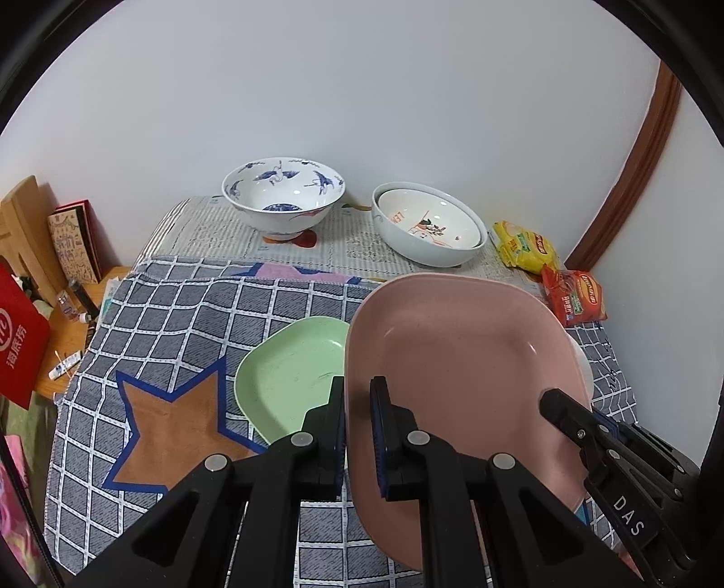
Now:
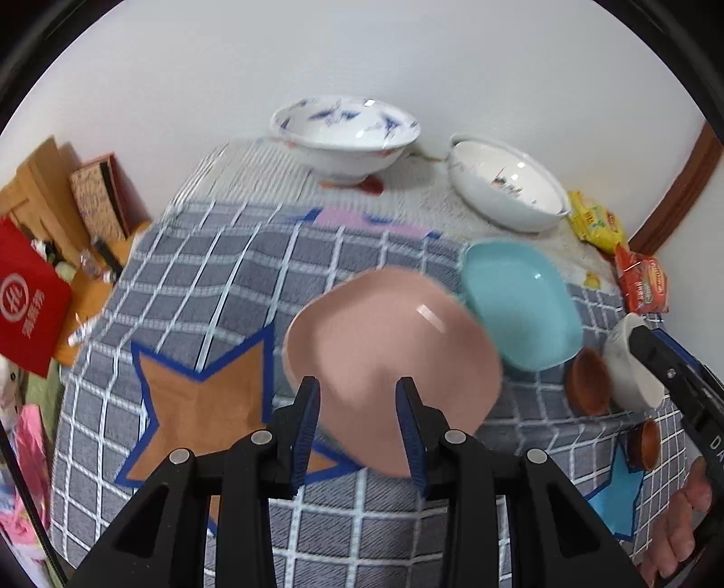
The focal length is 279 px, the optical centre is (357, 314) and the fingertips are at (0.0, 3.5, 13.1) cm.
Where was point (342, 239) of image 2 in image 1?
[277, 289]
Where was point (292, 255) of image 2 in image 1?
[238, 304]
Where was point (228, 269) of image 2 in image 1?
[190, 314]
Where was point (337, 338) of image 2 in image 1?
[278, 367]
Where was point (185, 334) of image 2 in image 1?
[159, 364]
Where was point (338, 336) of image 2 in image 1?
[279, 365]
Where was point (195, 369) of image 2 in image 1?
[167, 391]
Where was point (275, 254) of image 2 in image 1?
[225, 304]
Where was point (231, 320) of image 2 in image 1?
[193, 353]
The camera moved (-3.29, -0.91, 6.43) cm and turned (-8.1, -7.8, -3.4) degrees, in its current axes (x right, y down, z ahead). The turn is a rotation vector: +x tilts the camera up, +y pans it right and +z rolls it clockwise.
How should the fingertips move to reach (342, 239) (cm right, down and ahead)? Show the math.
Same point in image 1: (277, 289)
Lens distortion: too large to triangulate
Depth ≈ 25.9 cm
Right of the camera ≈ -1.4 cm
Down from the camera ≈ -7.2 cm
Offset = (right, down, depth) - fingertips = (-1.4, -7.2, 25.9) - (0.0, 3.5, 13.1) = (-1.4, -10.7, 12.8) cm
Between the fingers? no
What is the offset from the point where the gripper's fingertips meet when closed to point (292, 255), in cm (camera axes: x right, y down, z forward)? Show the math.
Same point in image 1: (238, 304)
Lens distortion: too large to triangulate
Depth ≈ 24.6 cm
Right of the camera ≈ -5.9 cm
Down from the camera ≈ -5.4 cm
Offset = (right, down, depth) - fingertips = (-5.9, -5.4, 24.6) - (0.0, 3.5, 13.1) = (-5.9, -8.9, 11.5) cm
Between the fingers? no
